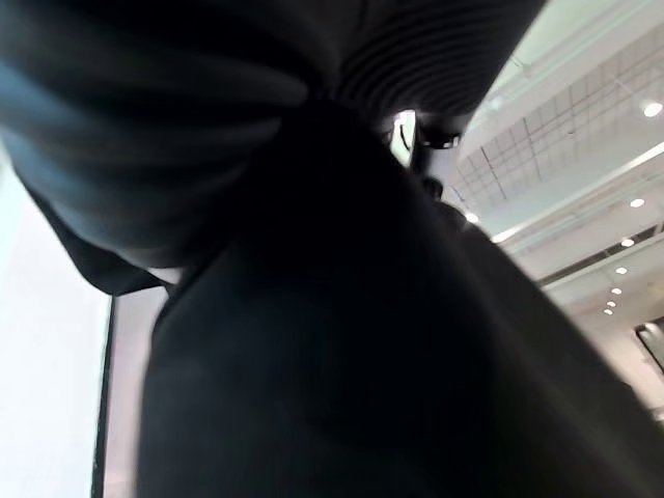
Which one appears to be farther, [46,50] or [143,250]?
[143,250]

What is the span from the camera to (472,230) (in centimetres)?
7.7

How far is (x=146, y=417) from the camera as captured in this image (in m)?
0.070

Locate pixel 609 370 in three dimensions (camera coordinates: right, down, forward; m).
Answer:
(0.065, 0.023, 0.072)

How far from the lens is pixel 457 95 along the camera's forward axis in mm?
81

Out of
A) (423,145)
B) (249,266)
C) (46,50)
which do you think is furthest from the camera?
(423,145)

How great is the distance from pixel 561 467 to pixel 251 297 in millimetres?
60

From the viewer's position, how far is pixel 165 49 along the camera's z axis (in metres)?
0.047

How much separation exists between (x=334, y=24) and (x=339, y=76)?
0.042ft

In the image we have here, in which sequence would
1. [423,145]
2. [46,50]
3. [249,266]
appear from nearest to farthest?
[46,50], [249,266], [423,145]

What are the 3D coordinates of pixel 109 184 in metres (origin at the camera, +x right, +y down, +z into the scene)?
(-0.039, -0.015, 0.062)

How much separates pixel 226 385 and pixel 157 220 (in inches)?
1.44

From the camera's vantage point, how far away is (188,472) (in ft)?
0.194

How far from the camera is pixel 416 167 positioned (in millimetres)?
119

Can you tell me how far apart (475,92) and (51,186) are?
98 mm

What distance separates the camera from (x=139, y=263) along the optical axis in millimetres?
80

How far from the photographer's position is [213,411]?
0.061m

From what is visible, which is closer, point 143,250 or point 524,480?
point 524,480

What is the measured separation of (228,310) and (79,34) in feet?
0.160

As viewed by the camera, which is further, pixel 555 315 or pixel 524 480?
pixel 555 315

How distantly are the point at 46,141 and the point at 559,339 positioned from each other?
10.5 centimetres

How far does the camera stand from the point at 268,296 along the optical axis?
0.065 m

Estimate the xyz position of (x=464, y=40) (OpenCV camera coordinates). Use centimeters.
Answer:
(3.0, -4.6, 6.7)
